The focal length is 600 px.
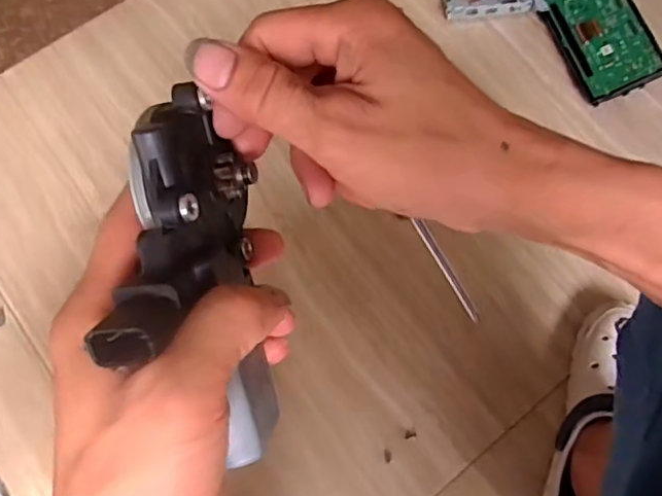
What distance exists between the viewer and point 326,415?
2.373ft

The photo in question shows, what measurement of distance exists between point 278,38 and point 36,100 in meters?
0.757

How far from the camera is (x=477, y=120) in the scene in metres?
0.215

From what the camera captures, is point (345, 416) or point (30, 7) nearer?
point (345, 416)

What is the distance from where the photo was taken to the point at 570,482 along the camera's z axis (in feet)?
2.076

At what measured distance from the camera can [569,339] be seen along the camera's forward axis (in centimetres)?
71.7

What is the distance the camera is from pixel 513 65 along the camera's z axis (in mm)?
825

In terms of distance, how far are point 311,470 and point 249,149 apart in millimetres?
533

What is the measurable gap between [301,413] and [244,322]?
0.542 meters

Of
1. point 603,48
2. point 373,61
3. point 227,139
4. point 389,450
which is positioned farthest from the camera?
point 603,48

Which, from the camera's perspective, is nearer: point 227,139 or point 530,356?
point 227,139

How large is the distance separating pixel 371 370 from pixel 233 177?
527 mm

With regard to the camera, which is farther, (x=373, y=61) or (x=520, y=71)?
(x=520, y=71)

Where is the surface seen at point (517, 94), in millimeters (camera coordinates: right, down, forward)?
(263, -215, 813)

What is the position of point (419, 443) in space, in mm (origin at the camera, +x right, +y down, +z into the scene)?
(107, 226, 707)

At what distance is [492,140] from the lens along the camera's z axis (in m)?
0.214

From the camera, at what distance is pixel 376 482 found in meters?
0.703

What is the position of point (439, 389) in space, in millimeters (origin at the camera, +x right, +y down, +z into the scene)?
(132, 168, 717)

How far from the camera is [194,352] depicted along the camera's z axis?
0.635 ft

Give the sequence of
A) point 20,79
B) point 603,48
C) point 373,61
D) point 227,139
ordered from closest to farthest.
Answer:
1. point 373,61
2. point 227,139
3. point 603,48
4. point 20,79

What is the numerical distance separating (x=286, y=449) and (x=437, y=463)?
0.569 feet

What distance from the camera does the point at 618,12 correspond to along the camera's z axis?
0.785 metres

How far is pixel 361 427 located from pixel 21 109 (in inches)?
24.72
